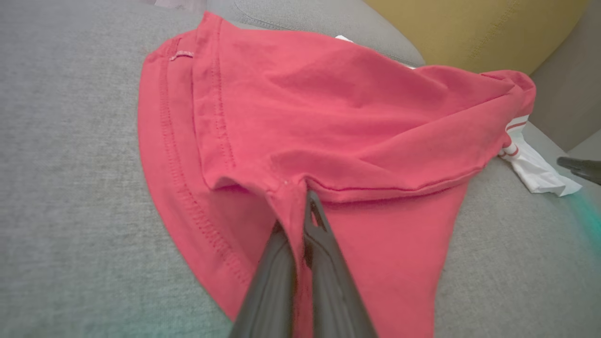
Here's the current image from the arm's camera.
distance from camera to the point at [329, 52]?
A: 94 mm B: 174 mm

B

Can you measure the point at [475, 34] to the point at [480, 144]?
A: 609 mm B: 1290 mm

A

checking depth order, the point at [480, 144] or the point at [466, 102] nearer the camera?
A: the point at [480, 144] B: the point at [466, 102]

A

